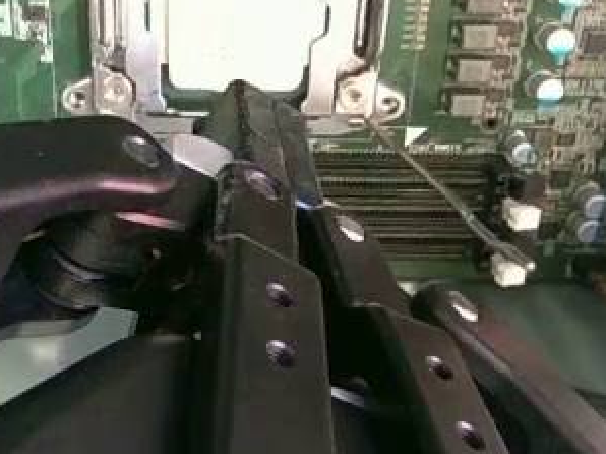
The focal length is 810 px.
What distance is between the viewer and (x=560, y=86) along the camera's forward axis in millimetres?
245

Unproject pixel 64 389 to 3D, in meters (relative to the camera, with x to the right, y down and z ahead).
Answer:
(-0.022, 0.015, 0.074)

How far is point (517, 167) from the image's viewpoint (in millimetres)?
260

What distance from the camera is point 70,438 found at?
6.9cm

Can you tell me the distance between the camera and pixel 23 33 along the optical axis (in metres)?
0.226

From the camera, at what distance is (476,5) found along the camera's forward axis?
23.2cm

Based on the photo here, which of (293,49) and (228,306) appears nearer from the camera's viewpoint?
(228,306)

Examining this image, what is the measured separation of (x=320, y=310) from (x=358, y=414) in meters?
0.012

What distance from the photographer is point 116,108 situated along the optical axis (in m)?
0.235

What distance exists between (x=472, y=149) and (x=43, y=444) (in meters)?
0.213

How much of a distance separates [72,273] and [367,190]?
0.166m

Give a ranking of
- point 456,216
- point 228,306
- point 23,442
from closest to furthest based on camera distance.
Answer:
point 23,442
point 228,306
point 456,216

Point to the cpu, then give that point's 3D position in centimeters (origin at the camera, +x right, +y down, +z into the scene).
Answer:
(240, 7), at (-1.7, -6.2, 22.1)

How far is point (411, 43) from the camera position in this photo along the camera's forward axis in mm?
241

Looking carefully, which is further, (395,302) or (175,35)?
(175,35)

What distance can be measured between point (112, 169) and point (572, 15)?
0.597 ft

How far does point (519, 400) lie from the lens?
0.364 feet

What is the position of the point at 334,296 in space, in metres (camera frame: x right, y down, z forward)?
(0.004, 0.009, 0.111)
